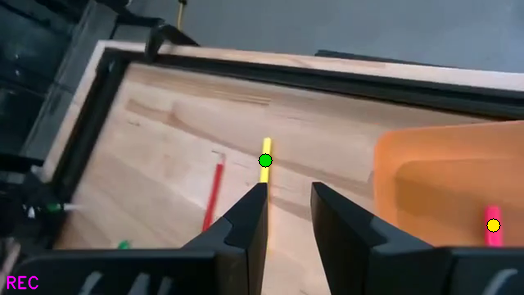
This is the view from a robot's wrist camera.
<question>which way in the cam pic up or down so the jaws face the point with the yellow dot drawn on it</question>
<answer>Down.</answer>
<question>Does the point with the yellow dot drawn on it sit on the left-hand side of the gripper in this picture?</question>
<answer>No.</answer>
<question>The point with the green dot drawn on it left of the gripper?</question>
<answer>Yes.</answer>
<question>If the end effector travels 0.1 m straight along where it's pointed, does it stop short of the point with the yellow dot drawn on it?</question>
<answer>No.</answer>
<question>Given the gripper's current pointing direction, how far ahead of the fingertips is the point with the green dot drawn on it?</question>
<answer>0.201 m.</answer>
